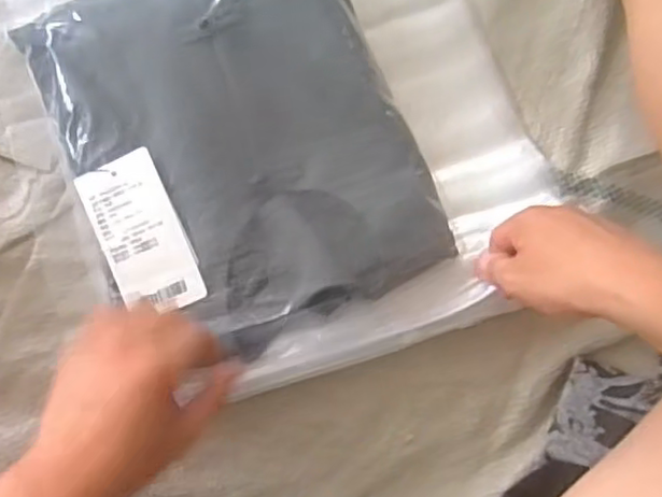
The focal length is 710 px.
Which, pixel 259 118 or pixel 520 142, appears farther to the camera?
pixel 520 142

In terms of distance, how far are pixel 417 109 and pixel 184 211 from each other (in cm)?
21.8

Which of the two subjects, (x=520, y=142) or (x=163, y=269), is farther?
(x=520, y=142)

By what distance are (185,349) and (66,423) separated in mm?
85

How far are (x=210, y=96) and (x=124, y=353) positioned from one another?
214mm

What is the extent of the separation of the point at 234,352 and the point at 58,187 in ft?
0.71

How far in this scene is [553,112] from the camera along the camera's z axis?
0.62m

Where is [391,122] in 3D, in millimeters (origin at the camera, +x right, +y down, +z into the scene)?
(46, -99, 554)

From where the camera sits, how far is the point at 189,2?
535mm

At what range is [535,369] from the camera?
0.59 metres

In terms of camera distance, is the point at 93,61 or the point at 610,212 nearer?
the point at 93,61

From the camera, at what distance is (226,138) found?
0.54m

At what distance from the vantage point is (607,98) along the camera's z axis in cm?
62.4

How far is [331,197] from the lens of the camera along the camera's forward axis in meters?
0.54

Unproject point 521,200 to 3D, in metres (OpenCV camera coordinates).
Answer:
(0.151, -0.039, 0.579)

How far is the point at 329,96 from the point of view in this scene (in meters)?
0.55

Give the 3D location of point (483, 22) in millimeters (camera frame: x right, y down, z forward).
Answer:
(133, -199, 632)

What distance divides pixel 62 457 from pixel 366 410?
0.872 feet

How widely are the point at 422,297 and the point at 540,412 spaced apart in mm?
135

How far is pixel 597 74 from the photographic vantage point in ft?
2.06

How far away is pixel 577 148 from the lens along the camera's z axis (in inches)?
24.20
